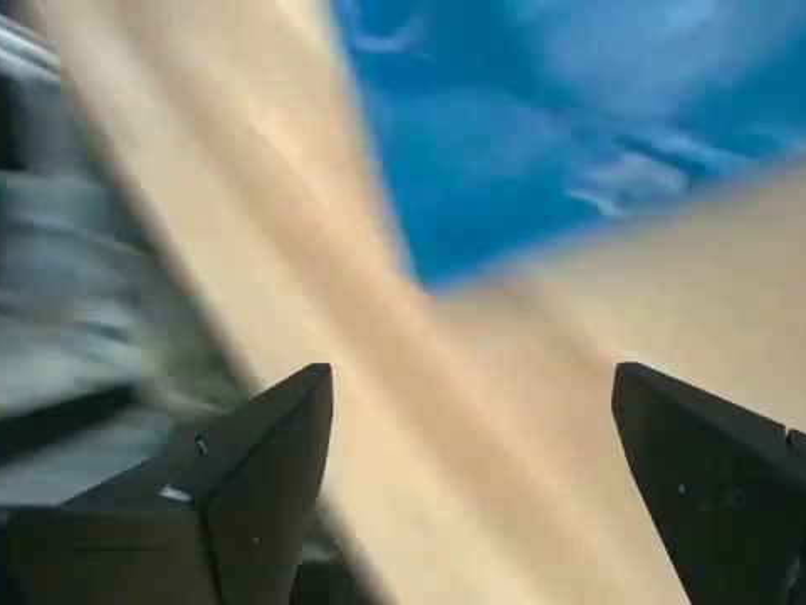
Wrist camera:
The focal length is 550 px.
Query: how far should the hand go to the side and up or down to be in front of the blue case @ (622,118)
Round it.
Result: 3 cm to the right and 5 cm up
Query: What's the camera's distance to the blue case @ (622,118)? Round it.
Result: 13 cm
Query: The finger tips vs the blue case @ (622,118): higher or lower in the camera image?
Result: lower
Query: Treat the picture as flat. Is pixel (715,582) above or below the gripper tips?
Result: below
